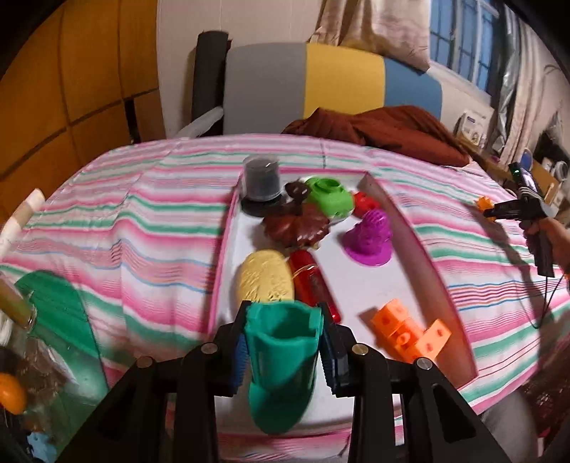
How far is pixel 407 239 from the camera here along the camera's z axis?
21.0cm

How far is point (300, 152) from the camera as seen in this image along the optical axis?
40.6 cm

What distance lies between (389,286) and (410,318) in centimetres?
5.1

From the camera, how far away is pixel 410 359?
127 mm

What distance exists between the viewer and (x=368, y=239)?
201 mm

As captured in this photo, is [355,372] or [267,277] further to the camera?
[267,277]

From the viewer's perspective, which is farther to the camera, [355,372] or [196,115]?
[196,115]

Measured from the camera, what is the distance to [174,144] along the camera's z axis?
1.549 ft

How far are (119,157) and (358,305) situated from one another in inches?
26.51

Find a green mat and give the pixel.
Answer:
[60,313]

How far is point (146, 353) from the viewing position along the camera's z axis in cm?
13.5

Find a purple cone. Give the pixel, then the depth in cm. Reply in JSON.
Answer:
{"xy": [370, 236], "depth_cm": 19.9}

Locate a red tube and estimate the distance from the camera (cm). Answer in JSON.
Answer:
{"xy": [313, 284], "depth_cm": 16.5}

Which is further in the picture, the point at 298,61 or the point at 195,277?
the point at 298,61

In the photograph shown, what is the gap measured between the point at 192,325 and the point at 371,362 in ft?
0.468

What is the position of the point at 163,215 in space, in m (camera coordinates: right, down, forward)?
(-0.165, -0.046, 0.268)

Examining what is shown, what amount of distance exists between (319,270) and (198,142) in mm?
467

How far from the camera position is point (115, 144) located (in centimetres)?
72.0

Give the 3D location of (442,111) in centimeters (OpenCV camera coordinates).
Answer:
(108.4, -93.0, 96.0)

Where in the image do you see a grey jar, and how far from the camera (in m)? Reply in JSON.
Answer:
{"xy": [262, 178], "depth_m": 0.236}

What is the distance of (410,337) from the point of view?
132 millimetres
